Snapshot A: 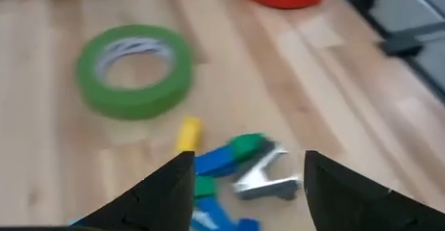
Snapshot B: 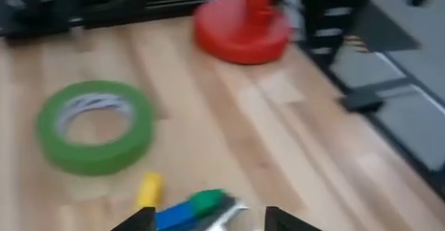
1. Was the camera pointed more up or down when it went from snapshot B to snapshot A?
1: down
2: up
1
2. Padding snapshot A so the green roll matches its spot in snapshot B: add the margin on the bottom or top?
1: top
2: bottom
1
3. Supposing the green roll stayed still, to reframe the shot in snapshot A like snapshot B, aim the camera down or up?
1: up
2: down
1
